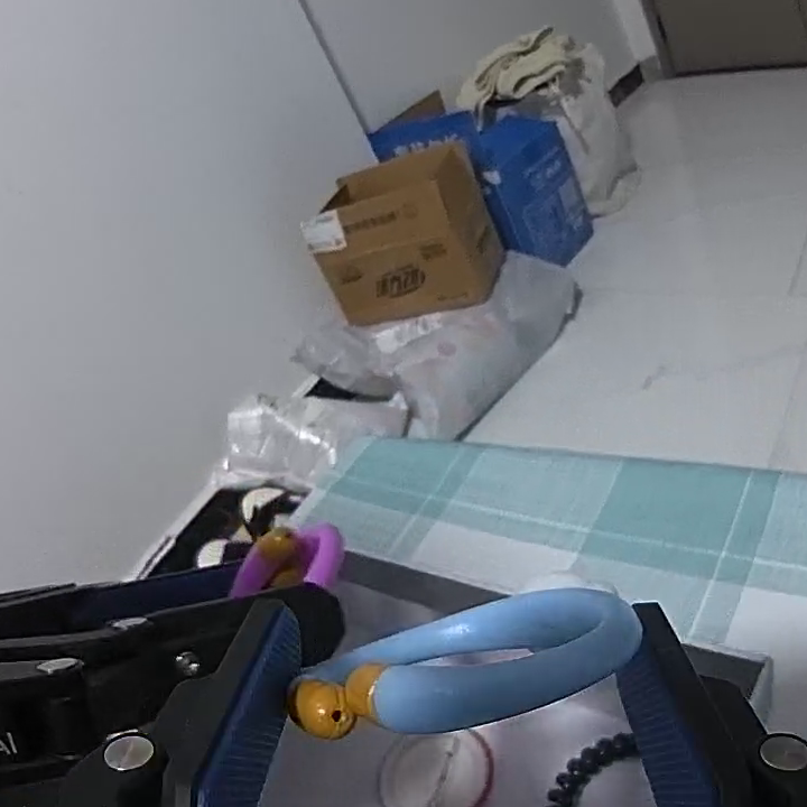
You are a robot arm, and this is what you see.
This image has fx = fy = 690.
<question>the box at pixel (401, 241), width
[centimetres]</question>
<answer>about 28.7 centimetres</answer>
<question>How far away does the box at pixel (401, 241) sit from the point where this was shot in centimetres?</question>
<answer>about 104.0 centimetres</answer>
